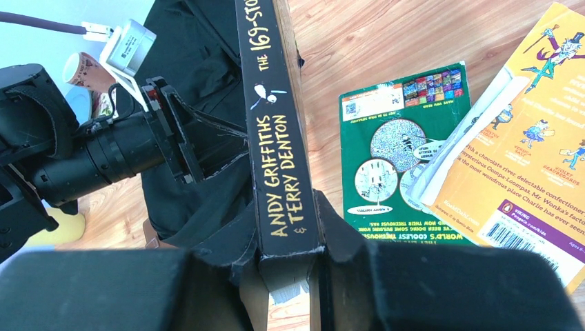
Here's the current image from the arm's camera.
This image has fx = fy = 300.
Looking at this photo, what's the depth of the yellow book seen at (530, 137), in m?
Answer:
0.230
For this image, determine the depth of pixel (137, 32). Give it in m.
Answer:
0.248
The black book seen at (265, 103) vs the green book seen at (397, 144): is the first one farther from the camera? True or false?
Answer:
False
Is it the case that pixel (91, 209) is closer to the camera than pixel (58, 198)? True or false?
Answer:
False
